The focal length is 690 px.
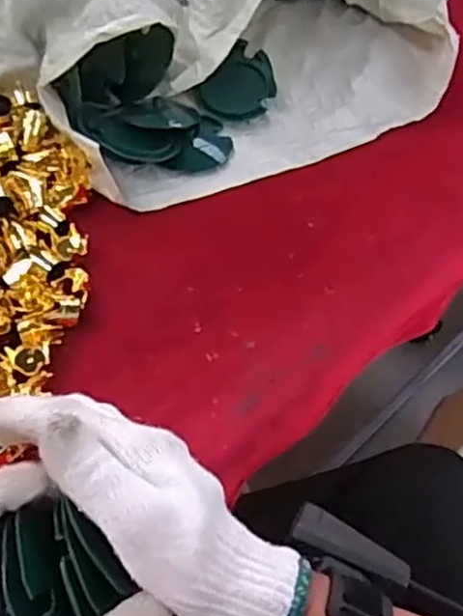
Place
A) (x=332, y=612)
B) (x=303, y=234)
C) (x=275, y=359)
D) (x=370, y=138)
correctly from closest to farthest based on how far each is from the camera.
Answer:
(x=332, y=612) → (x=275, y=359) → (x=303, y=234) → (x=370, y=138)

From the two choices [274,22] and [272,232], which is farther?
[274,22]

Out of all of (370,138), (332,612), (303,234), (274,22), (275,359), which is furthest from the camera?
(274,22)

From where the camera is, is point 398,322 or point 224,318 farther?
point 398,322

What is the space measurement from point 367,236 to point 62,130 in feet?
0.892

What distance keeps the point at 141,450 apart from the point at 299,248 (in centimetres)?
28.7

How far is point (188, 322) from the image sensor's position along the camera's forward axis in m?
0.530

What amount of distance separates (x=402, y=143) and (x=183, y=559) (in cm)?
47.6

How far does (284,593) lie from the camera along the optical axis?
1.060ft

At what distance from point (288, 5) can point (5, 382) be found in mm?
527

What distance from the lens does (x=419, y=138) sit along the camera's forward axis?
0.662m

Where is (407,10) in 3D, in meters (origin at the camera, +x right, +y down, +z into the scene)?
(0.187, -0.316, 0.734)

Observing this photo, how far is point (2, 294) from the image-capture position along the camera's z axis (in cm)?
50.6

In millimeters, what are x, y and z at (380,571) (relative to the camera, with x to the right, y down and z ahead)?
(84, 148, 381)

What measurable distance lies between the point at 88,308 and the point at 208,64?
0.886 ft

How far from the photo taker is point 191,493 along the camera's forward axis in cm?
32.3

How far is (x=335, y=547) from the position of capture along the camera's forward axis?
0.384m

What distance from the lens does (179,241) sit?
22.58 inches

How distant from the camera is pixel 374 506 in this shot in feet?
2.134

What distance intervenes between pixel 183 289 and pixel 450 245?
24.8cm

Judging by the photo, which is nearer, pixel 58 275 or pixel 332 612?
pixel 332 612

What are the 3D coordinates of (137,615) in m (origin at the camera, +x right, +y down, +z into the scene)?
(-0.044, 0.143, 0.318)

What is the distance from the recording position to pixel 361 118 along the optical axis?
2.204ft
